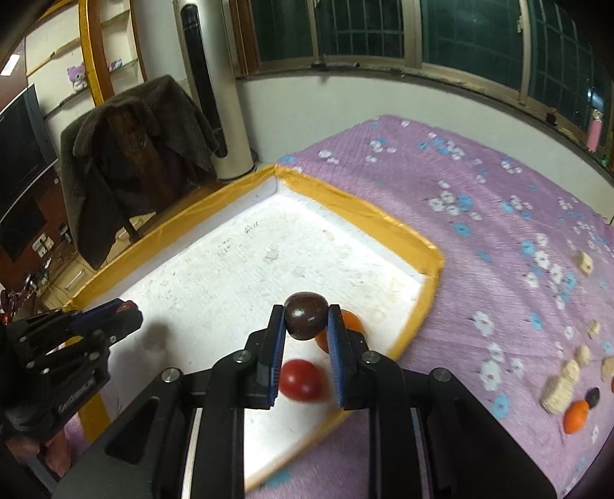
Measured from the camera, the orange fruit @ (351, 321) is 145 mm away.
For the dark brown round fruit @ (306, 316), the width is 20 mm.
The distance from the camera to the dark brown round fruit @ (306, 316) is 103 mm.
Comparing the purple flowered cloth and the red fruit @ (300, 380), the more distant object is the purple flowered cloth.
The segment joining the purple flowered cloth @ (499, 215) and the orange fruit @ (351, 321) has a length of 263 mm.
